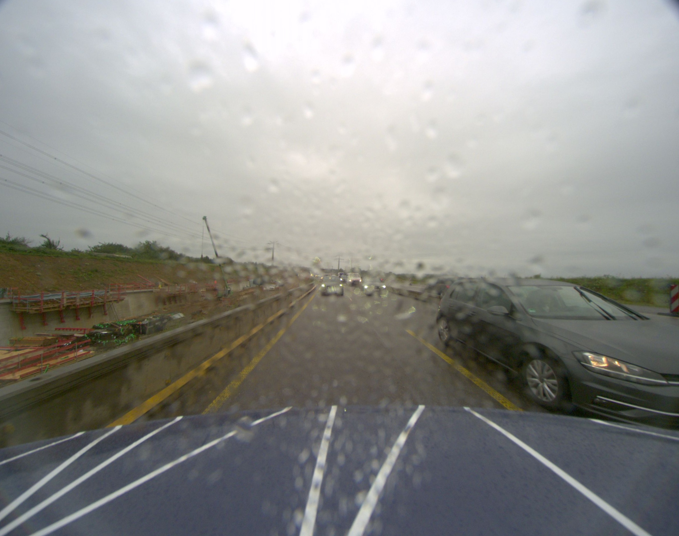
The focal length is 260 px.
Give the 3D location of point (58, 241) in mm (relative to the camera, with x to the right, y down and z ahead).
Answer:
(-52767, -4965, 47781)

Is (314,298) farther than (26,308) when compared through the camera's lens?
No

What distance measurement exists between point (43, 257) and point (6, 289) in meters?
16.9

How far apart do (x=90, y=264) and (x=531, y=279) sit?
2579 inches

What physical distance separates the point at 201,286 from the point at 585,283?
62.1 meters

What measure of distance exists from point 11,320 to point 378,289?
36754mm

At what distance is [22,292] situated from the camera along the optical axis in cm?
2548

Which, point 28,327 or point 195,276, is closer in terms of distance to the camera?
point 28,327

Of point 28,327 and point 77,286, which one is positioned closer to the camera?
point 28,327

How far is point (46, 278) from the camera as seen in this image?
110 ft

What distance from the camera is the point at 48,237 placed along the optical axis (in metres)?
47.2

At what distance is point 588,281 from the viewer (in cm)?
2276

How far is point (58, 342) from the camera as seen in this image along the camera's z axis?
903 inches

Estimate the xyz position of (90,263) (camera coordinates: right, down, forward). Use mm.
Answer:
(-42780, -717, 43708)

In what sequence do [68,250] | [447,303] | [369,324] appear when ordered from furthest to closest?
[68,250], [369,324], [447,303]

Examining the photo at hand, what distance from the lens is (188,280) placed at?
63.5 meters

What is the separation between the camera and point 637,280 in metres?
19.5

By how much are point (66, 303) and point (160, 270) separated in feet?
107

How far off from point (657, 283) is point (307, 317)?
2455 cm

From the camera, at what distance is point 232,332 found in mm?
5140

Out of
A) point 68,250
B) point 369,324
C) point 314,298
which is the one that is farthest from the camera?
point 68,250

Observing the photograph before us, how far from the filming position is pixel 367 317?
10.1 m

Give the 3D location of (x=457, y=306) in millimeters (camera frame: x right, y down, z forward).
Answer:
(2689, 882, 5917)
